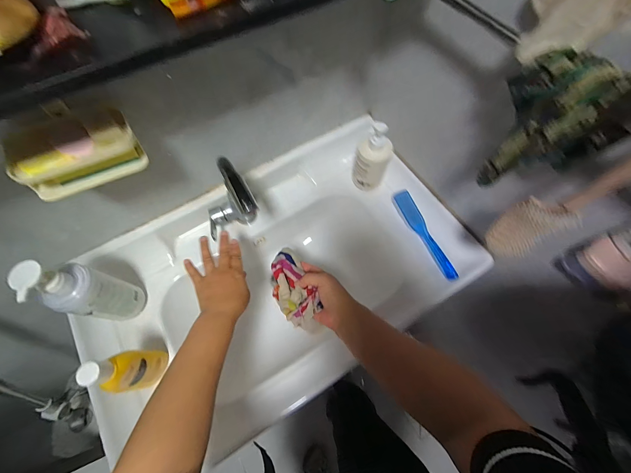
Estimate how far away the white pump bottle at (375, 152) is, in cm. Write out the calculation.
Edge pixels: (387, 125), (358, 188)
Actual size across the view ≈ 15.9 cm
Size in the image = √((387 - 358)² + (188 - 125)²) = 69 px
Focal length ≈ 270 px
Depth = focal length × actual size / size in the image = 270 × 15.9 / 69 = 62.2 cm
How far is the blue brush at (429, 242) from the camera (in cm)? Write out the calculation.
Edge pixels: (397, 192), (450, 281)
Actual size across the view ≈ 24.1 cm
Size in the image = √((450 - 397)² + (281 - 192)²) = 104 px
Depth = focal length × actual size / size in the image = 270 × 24.1 / 104 = 62.6 cm
